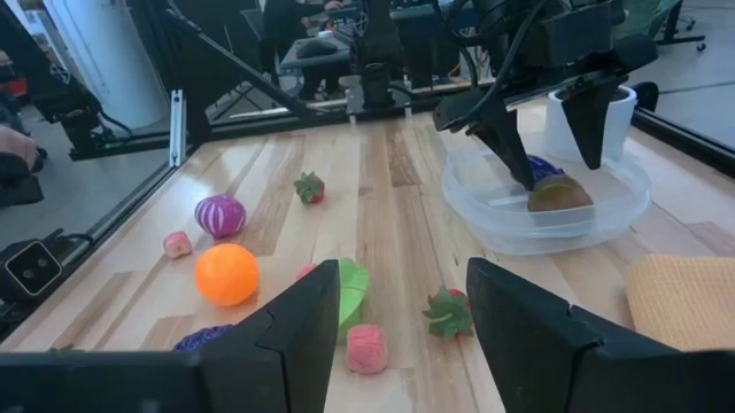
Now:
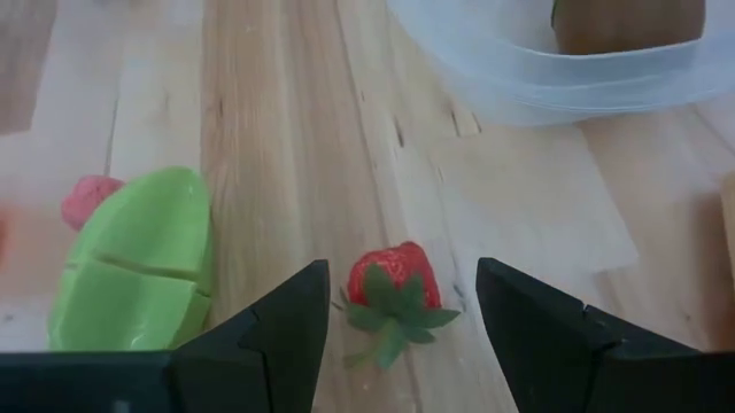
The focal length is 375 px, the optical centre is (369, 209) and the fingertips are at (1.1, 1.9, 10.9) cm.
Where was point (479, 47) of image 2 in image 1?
[490, 213]
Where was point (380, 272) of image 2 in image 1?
[446, 290]
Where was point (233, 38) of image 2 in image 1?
[372, 222]
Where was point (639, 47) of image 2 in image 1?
[567, 208]
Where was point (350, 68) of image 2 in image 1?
[431, 235]
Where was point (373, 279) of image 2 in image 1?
[440, 296]
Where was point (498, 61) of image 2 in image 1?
[500, 218]
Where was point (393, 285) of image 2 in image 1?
[451, 295]
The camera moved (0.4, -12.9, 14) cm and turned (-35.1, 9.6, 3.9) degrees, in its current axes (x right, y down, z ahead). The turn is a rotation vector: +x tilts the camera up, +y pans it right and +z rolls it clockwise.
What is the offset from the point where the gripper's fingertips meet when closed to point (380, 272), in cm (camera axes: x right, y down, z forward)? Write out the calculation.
Match in image 1: (446, 290)
Lens distortion: small
Without the rotation = (446, 290) rotated by (35.1, -9.6, -3.9) degrees = (380, 47)
Disparity in y = 47 - 272 = -225 px
Pixels from centre = 47 - 209 = -162 px
Depth = (focal length × move down - pixels from centre × move ahead) / disparity = (375 × (-12.9) - (-162) × 14) / (-225) = (-4837.5 - (-2268)) / (-225) = -2569.5 / (-225) = 11.4 cm
Right of the camera = (x - centre x) × depth / focal length = (380 - 369) × 11.4 / 375 = 0.3 cm
Down from the camera = (y - centre y) × depth / focal length = (272 - 209) × 11.4 / 375 = 1.9 cm
From the fingertips = (right, down, depth) - fingertips = (0.3, 1.9, 11.4) - (1.1, 1.9, 10.9) = (-0.8, 0.0, 0.5) cm
Between the fingers? yes
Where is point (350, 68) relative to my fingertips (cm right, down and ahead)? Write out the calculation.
Match in image 1: (431, 235)
Lens distortion: small
Without the rotation = (431, 235) rotated by (35.1, -9.6, -3.9) degrees = (363, -19)
Disparity in y = -19 - 68 = -87 px
Pixels from centre = -19 - 209 = -228 px
Depth = (focal length × move down - pixels from centre × move ahead) / disparity = (375 × (-12.9) - (-228) × 14) / (-87) = (-4837.5 - (-3192)) / (-87) = -1645.5 / (-87) = 18.9 cm
Right of the camera = (x - centre x) × depth / focal length = (350 - 369) × 18.9 / 375 = -1.0 cm
Down from the camera = (y - centre y) × depth / focal length = (68 - 209) × 18.9 / 375 = -7.1 cm
From the fingertips = (right, down, depth) - fingertips = (-1.0, -7.1, 18.9) - (1.1, 1.9, 10.9) = (-2.1, -9.0, 8.0) cm
Between the fingers? no
